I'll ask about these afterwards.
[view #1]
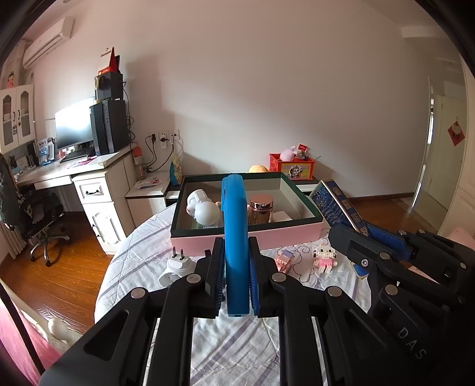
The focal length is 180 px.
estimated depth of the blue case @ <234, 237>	100 millimeters
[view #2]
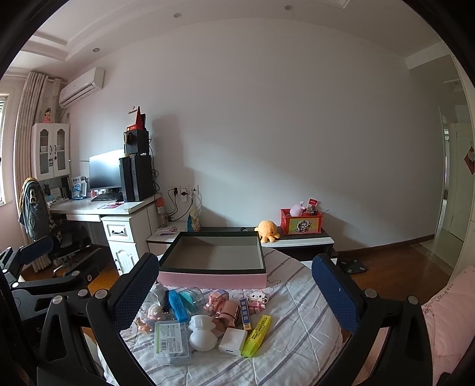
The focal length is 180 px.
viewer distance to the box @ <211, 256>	557 millimeters
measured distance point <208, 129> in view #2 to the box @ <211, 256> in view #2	1202 millimeters
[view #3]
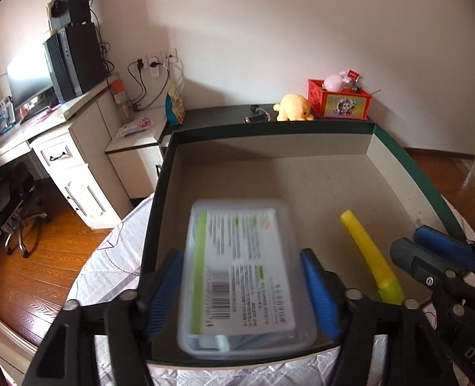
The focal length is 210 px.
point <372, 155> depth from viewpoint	261 millimeters
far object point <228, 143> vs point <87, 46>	point <87, 46>
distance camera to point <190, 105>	1137 millimeters
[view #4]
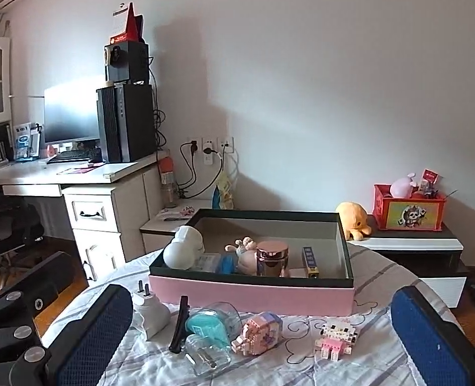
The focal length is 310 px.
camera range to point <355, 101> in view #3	938 millimeters
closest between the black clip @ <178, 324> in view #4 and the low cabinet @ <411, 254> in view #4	the black clip
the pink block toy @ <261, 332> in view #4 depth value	300 millimeters
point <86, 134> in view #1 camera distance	1037 millimeters
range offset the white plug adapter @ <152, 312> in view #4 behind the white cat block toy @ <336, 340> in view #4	48 millimeters
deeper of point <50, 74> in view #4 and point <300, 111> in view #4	point <50, 74> in view #4
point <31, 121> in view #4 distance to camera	1862 millimeters
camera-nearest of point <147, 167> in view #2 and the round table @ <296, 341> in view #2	the round table @ <296, 341> in view #2
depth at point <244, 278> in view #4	378 millimeters
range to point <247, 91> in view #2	1360 millimeters
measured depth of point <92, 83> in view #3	762 millimeters
